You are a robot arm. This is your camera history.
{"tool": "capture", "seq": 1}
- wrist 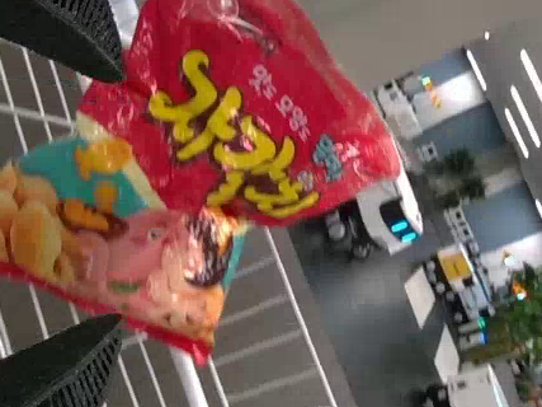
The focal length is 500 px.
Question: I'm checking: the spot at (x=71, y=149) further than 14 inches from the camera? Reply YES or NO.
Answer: NO

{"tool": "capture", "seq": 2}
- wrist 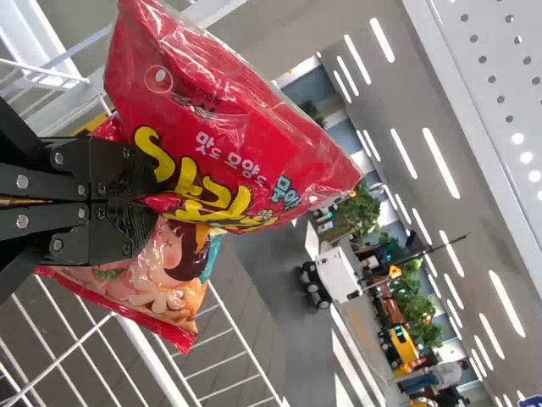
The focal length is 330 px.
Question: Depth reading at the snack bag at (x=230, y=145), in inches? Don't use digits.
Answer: seven inches

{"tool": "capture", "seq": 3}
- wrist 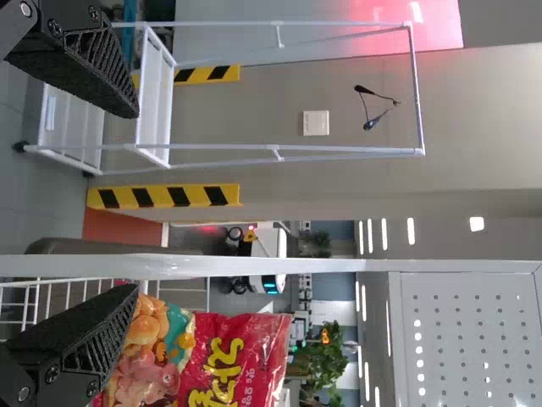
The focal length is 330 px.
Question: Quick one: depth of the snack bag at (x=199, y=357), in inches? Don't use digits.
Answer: fifteen inches

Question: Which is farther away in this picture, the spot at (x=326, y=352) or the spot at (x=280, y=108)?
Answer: the spot at (x=326, y=352)

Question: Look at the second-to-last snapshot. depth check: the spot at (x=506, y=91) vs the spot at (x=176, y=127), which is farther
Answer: the spot at (x=506, y=91)

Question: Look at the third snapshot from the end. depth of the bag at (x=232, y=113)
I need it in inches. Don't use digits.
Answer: ten inches

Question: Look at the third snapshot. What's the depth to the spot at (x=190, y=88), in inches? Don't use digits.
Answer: sixty-seven inches

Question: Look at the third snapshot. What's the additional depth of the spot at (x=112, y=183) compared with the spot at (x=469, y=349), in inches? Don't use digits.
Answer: fifty inches

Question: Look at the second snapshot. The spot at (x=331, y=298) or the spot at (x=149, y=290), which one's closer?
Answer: the spot at (x=149, y=290)

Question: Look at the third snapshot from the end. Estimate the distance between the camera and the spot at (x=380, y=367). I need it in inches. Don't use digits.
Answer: one hundred sixty inches

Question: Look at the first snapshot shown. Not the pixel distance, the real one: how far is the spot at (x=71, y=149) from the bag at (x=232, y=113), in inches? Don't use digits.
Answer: three inches

